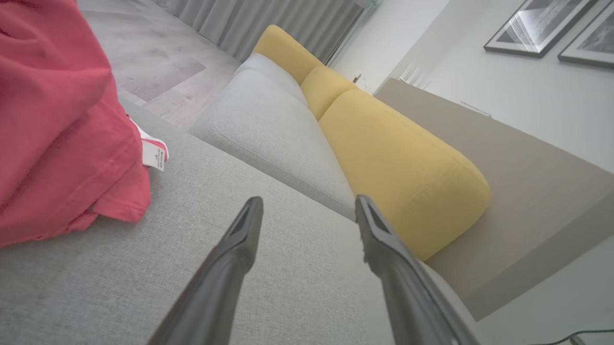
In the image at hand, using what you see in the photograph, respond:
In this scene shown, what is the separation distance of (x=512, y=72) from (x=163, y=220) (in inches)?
70.88

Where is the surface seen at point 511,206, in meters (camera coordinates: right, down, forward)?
(0.679, 0.077, 0.757)

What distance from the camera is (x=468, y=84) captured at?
148.9 centimetres

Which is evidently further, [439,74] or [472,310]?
[439,74]

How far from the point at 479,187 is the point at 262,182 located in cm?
68.5

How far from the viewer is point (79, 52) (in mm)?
155

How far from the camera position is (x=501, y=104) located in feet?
4.079

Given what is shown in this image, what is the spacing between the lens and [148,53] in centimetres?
153.4

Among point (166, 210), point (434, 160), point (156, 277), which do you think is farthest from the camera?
point (434, 160)

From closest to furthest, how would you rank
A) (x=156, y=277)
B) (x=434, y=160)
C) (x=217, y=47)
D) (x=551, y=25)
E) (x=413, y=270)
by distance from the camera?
(x=413, y=270) → (x=156, y=277) → (x=434, y=160) → (x=551, y=25) → (x=217, y=47)

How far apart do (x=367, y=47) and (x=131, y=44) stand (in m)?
2.104

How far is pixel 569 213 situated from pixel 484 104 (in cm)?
93.2

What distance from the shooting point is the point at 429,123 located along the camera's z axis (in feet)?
4.073

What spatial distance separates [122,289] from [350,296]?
269 mm

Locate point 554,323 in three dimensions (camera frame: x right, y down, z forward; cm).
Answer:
(78.7, 44.8, 68.8)

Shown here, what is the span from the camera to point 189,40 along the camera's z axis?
2.475 metres

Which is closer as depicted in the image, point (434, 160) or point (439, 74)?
point (434, 160)

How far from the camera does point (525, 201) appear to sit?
2.390ft

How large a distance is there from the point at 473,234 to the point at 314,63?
2.455 metres

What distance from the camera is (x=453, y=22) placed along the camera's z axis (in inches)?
66.15

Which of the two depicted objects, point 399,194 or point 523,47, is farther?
point 523,47

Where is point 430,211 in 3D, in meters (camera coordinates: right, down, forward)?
(0.388, 0.089, 0.728)

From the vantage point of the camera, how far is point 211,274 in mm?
67
